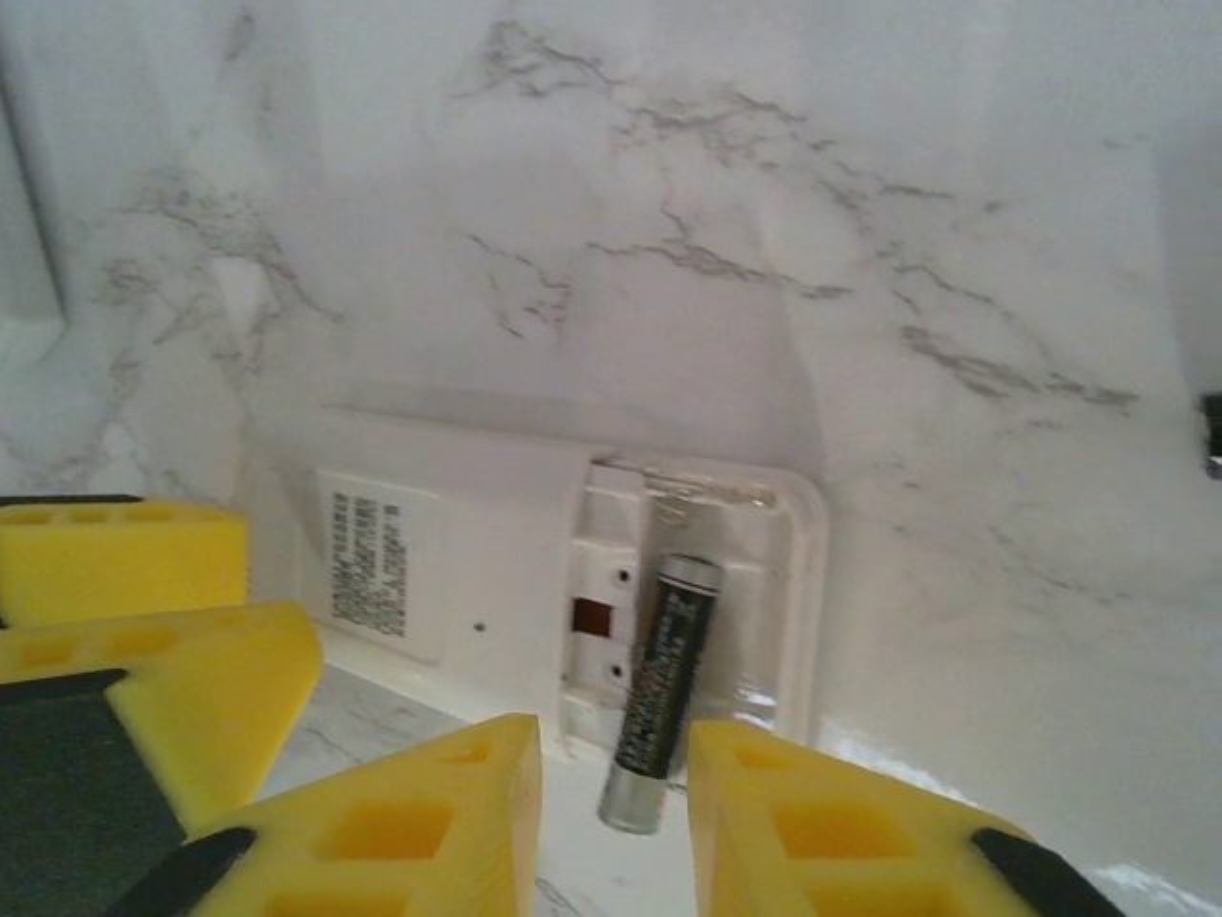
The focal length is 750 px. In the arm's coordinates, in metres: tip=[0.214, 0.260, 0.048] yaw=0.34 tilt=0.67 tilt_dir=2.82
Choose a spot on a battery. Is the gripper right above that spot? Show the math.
Battery: pixel (690, 581)
Going straight down, the gripper lands at: (698, 699)
Offset right in the image ≈ -0.003 m
Offset up in the image ≈ 0.017 m
Image right, in the arm's axes = (cos(yaw), sin(yaw)) = (cos(0.34), sin(0.34)) = (0.943, 0.333)
Image up, in the arm's axes = (-sin(yaw), cos(yaw)) = (-0.333, 0.943)
Move = offset right × image right + offset up × image up = -0.003 × (0.943, 0.333) + 0.017 × (-0.333, 0.943) = (-0.008, 0.015) m
New position = tip + move = (0.214, 0.260) + (-0.008, 0.015) = (0.206, 0.275) m
Length of the move = √((-0.008)² + 0.015²) = 0.017 m
Lined up (within 0.02 m)? 0.017 < 0.02, so yes
